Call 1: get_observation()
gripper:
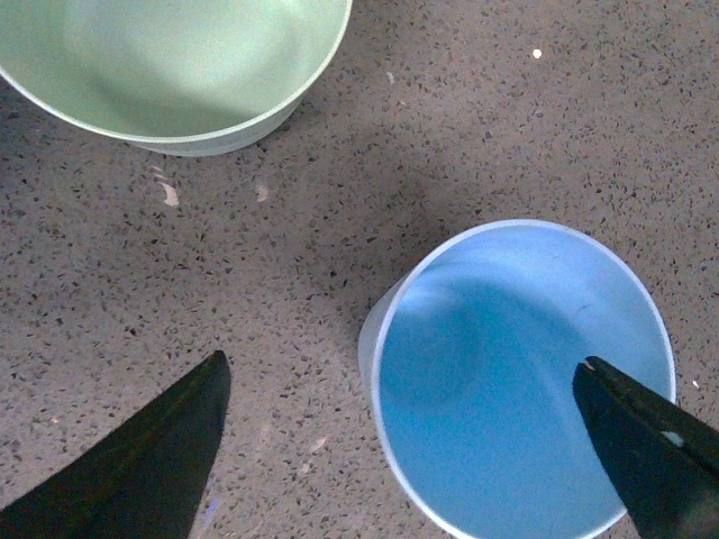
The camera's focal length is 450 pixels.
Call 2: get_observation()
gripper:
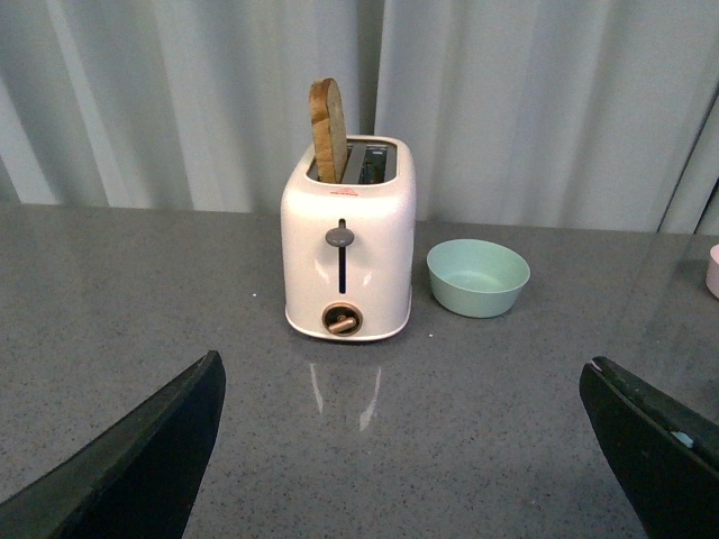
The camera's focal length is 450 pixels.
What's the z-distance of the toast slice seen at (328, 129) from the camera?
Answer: 42.9 cm
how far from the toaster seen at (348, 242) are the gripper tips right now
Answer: 27.7 cm
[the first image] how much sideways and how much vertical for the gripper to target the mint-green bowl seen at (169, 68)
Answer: left 8.4 cm, then up 5.3 cm
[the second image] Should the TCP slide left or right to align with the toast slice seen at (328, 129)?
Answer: left
